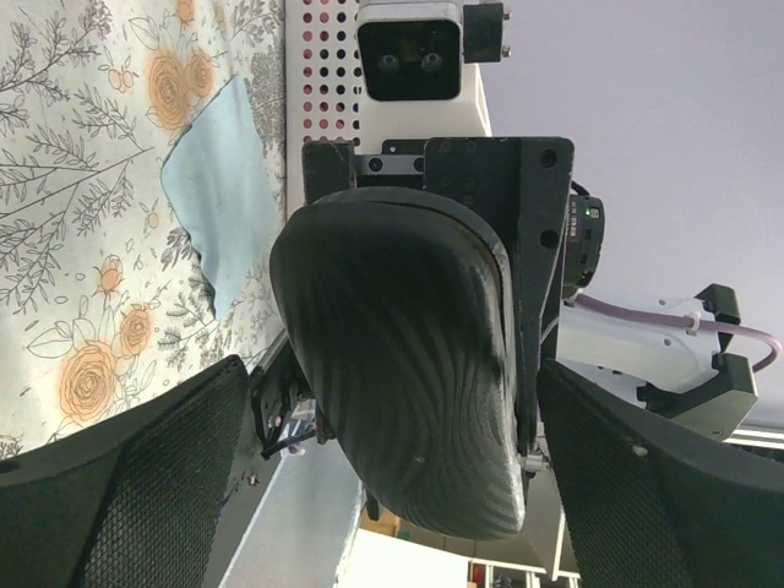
Q1. What is the remaining forward travel for the fingers to reach the light blue cloth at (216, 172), in cm?
A1. 22.5 cm

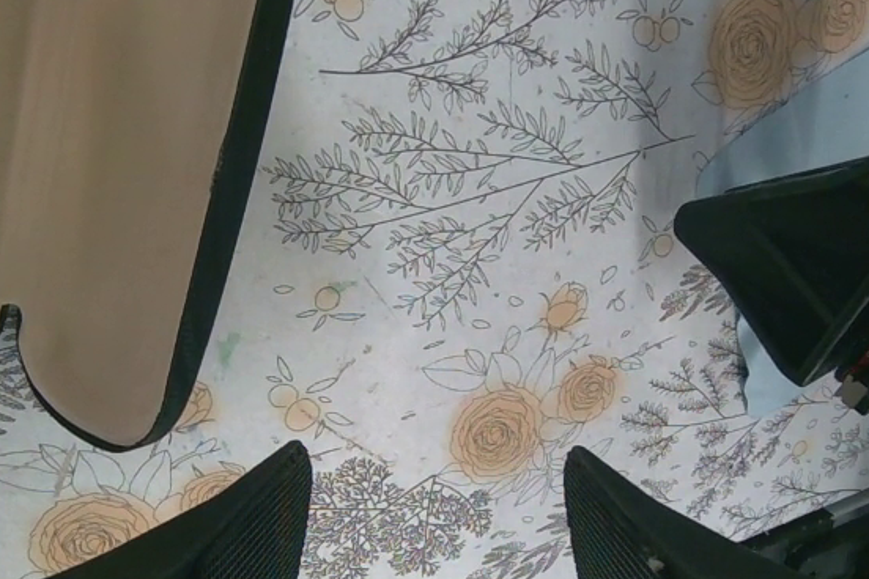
Q2. What is the remaining forward travel for the fingers to reach the light blue cloth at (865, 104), in cm?
A2. 17.8 cm

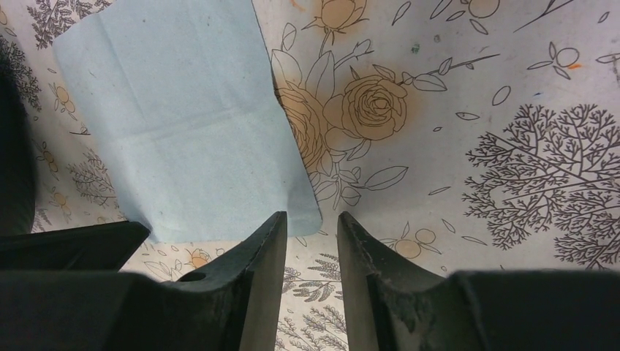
Q3. What is the remaining forward travel for the fingers to reach the light blue cloth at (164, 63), in cm?
A3. 6.1 cm

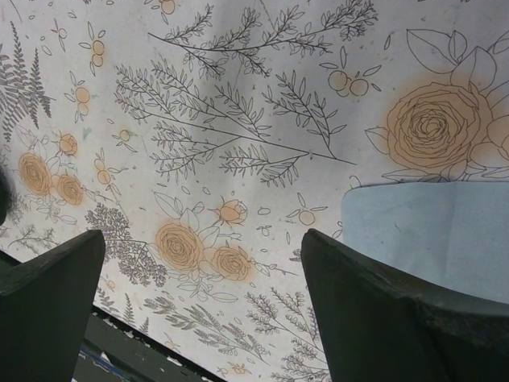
Q4. What is the remaining forward travel for the fingers to reach the light blue cloth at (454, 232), in cm?
A4. 1.2 cm

